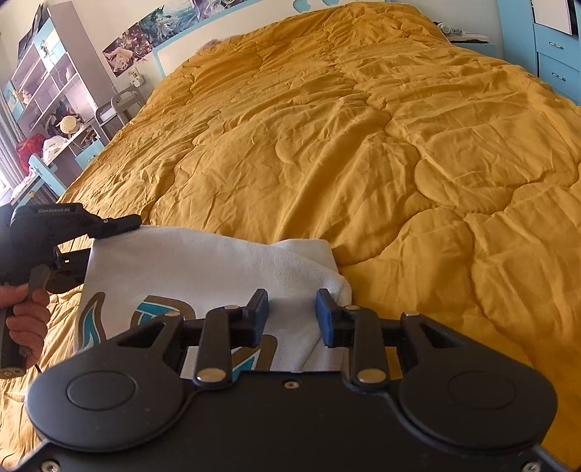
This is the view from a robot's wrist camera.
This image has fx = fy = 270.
**Question:** Tell me the distance between the camera and the spot at [477, 201]. Use metres. Digits only.
**Answer:** 0.160

**Question:** Give me the depth of the spot at [362, 30]. Use metres. Digits only.
**Answer:** 0.875

**Question:** Tell me the distance between the camera and the spot at [71, 134]. Use metres. Digits only.
**Answer:** 1.342

**Question:** Okay, the spot at [251, 19] versus the spot at [395, 98]: which one's closer to the camera?
**Answer:** spot at [395, 98]

**Question:** Looking at this photo, what's the depth of the spot at [115, 133]? Use metres. Digits only.
**Answer:** 1.385

**Question:** how far the spot at [162, 283] from the spot at [71, 134]
Use metres. Digits only.
**Answer:** 2.016

**Question:** how far away is the spot at [162, 283] from the camera in this shot
Use metres. Digits only.
**Answer:** 0.175

**Question:** What distance is there between the spot at [477, 201] and the spot at [115, 133]? Use metres. Digits only.
**Answer:** 1.874

